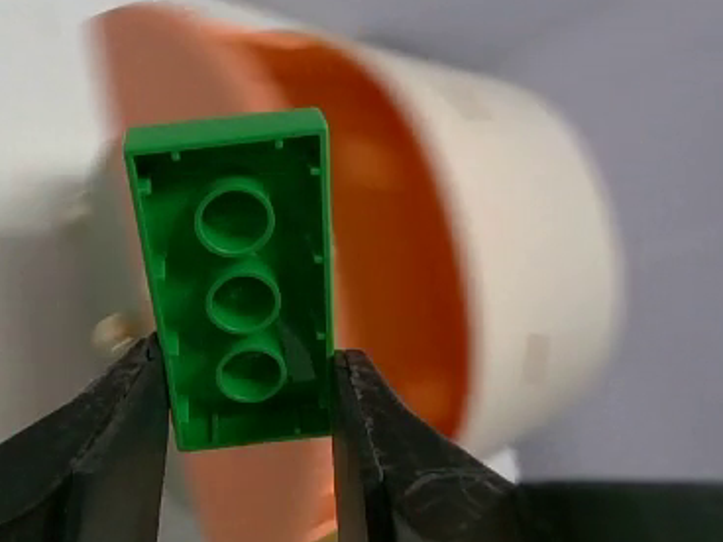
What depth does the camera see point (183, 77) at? ~26 cm
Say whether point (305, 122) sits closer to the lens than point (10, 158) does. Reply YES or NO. YES
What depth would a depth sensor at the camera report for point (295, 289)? ~14 cm
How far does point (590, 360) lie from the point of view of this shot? ~39 cm
